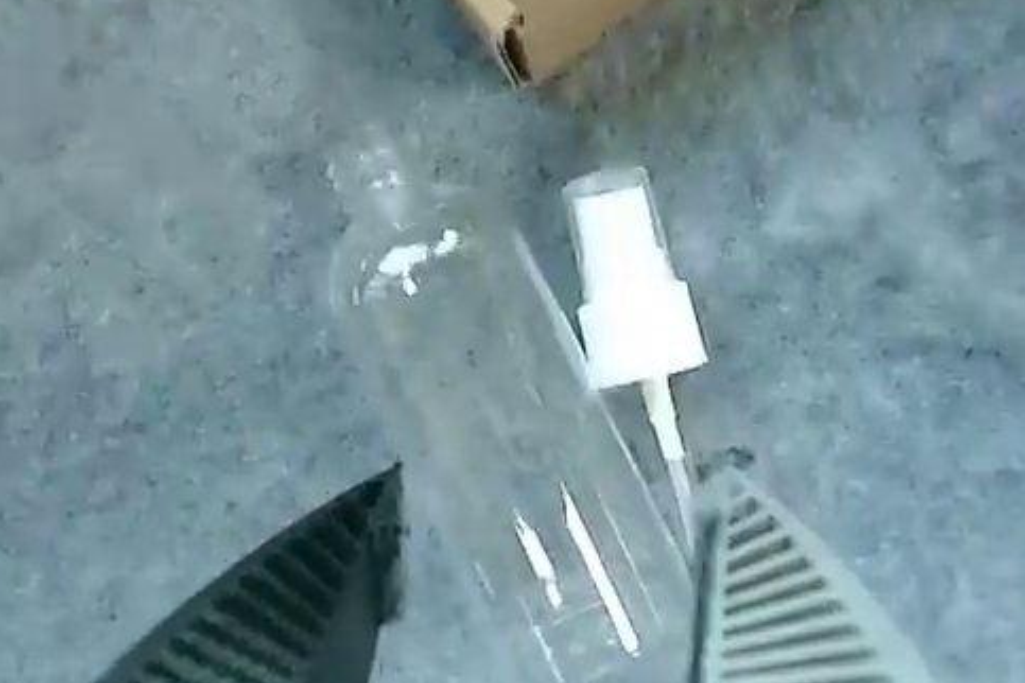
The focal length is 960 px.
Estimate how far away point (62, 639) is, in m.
0.23
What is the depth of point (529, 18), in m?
0.16
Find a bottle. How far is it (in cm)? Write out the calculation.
Position in the image: (512, 452)
Edge pixels: (359, 145), (619, 665)
Span in the image = √((619 − 359)² + (665 − 145)²) = 581 px
Actual span ≈ 12.6 cm
Distance from the camera = focal length × actual span ÷ span in the image = 960 × 12.6 ÷ 581 = 20.8 cm
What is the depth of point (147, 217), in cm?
22.0
